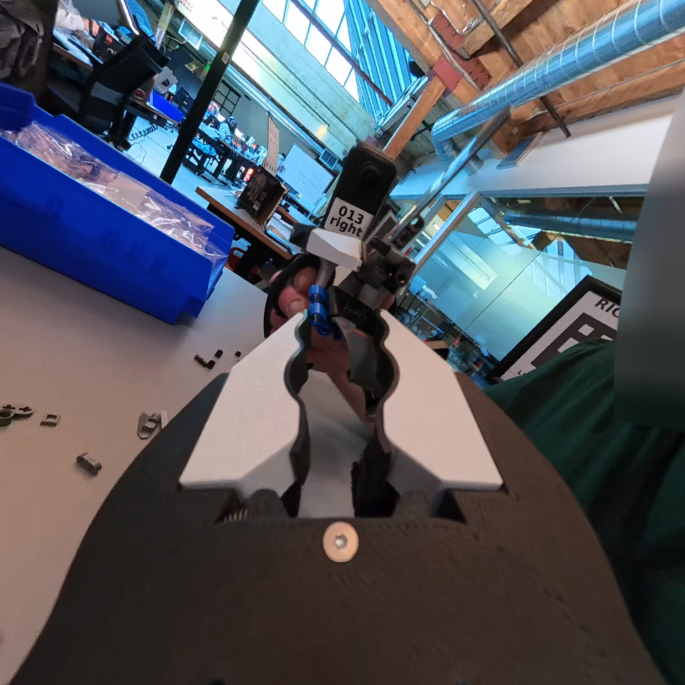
Need the closer of point (337, 400) and point (40, 323) to the camera. Point (40, 323)
what depth is point (604, 571) at
Give it in centimeters. 4.9 cm
Roughly how far is point (604, 571) from point (337, 400) in the actual scene (centimeters)? 43.5 cm
camera to point (554, 457) distance pls
Give it in centimeters. 31.0 cm
Depth estimate for point (353, 65), please. Give it in centimeters. 457.2 cm
How far from the camera would you say point (10, 433) is (centimeters)? 17.6 cm
Tell me the distance from the camera to point (504, 436). Give it in centimeters. 7.2 cm
